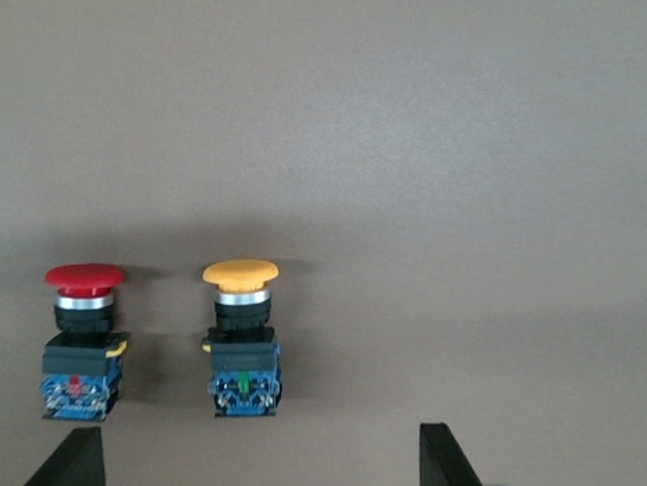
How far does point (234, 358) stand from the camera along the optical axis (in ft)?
0.893

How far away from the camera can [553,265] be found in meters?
0.303

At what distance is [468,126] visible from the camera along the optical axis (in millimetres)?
292

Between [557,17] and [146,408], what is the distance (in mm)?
310

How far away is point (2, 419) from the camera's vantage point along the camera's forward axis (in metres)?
0.298

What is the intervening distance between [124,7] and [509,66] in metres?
0.207

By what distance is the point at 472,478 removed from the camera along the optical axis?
0.121 metres

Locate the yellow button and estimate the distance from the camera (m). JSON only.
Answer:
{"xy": [242, 341], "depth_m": 0.274}

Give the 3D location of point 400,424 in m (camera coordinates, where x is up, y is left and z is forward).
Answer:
(-0.103, -0.043, 0.308)

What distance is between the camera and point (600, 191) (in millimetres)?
299

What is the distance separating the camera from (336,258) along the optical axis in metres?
0.297

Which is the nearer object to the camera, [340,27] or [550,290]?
[340,27]

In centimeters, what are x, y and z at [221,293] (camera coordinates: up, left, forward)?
(-2.5, 5.2, 27.2)

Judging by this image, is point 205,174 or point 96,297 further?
point 205,174

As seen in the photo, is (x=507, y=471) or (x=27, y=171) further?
(x=507, y=471)

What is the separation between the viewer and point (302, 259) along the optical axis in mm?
297

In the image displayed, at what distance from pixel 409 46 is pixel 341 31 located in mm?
37

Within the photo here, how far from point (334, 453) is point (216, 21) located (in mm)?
247
